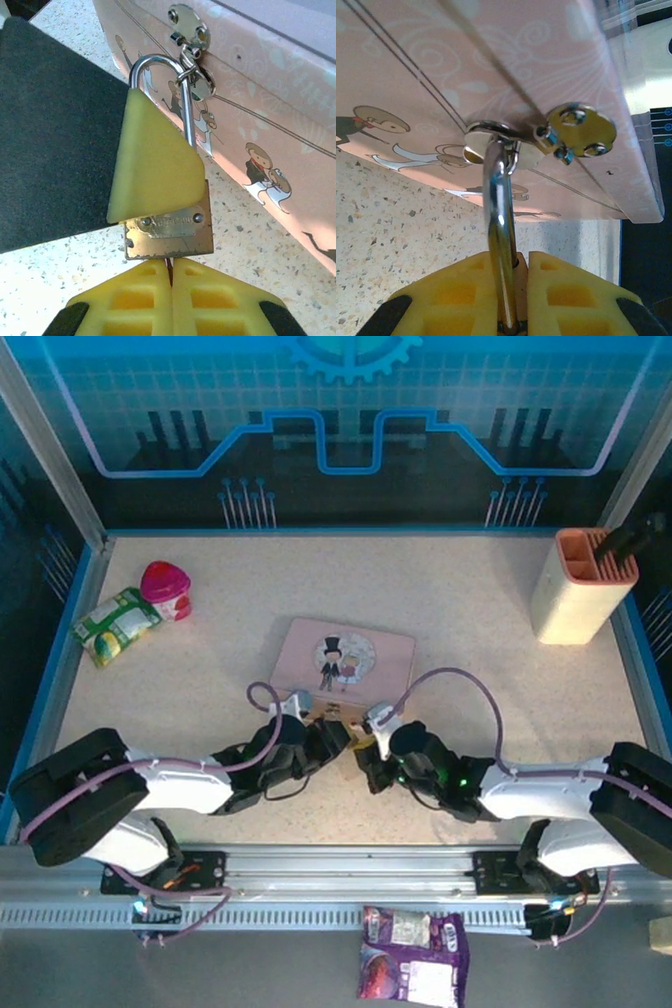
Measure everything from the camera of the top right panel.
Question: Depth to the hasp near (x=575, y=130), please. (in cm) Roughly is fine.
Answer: 6 cm

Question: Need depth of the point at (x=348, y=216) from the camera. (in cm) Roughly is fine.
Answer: 11 cm

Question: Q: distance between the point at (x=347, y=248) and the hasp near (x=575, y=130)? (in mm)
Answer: 104 mm

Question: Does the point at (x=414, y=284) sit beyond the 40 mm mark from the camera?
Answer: yep

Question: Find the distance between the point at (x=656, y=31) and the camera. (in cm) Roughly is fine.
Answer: 44 cm

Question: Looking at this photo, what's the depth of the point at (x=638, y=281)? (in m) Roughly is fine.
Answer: 0.61 m

